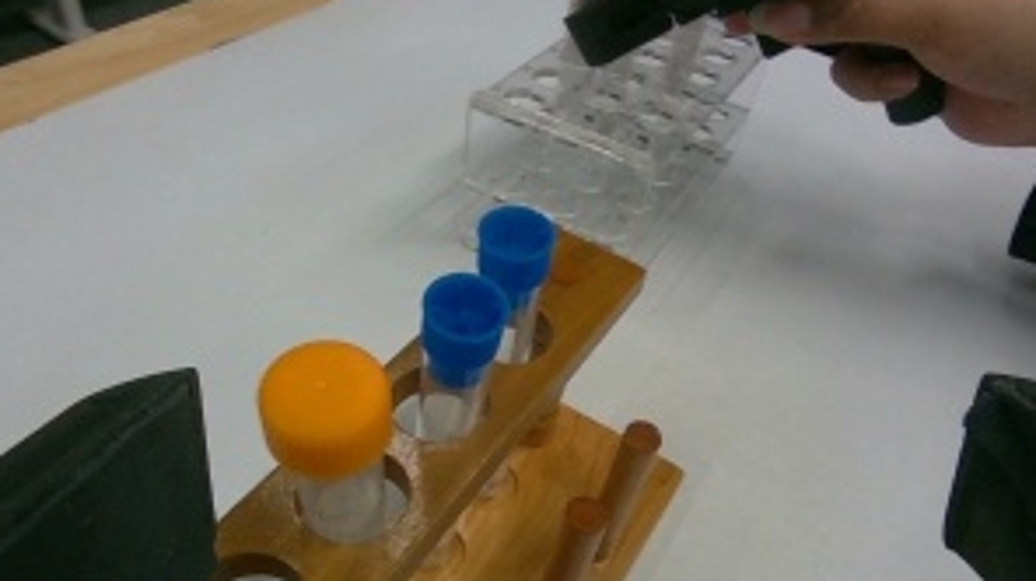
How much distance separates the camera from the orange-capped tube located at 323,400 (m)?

0.118 m from the camera.

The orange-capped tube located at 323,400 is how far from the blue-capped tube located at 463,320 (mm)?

~35 mm

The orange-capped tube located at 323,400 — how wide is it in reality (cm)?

About 1.8 cm.

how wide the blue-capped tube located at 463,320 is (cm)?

1.3 cm

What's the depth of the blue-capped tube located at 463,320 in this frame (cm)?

I'd estimate 14.2 cm.

